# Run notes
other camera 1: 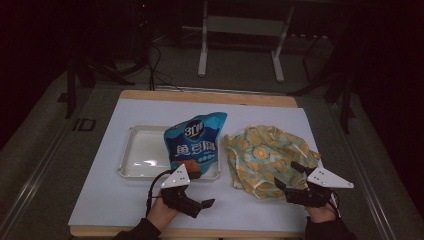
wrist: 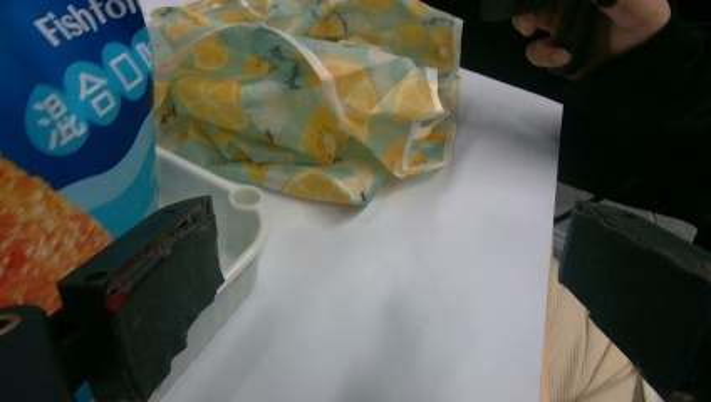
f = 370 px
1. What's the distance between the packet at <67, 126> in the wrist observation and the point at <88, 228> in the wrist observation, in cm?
2.9 cm
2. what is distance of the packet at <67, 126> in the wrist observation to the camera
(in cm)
9.0 cm
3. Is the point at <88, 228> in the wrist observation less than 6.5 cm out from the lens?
No
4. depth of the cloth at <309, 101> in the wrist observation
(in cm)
20.0 cm
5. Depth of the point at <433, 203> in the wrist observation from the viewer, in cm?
25.6 cm
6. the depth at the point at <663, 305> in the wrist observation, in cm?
6.7 cm
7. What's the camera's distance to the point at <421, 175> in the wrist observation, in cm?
27.8 cm
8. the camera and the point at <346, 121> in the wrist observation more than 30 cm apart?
No
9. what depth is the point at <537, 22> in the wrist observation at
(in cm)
28.8 cm
